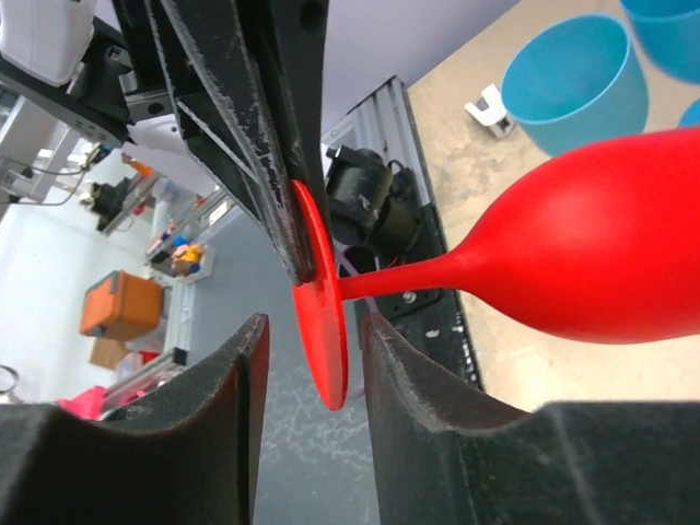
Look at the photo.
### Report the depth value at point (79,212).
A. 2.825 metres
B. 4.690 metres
A. 2.825 metres

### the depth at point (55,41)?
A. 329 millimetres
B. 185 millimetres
A. 329 millimetres

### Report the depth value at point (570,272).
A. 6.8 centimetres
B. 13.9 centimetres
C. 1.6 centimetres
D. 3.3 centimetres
B. 13.9 centimetres

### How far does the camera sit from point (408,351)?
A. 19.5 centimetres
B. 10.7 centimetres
B. 10.7 centimetres

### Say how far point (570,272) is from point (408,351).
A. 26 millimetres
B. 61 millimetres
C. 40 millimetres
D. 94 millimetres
B. 61 millimetres

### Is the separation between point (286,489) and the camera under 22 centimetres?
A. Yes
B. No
B. No

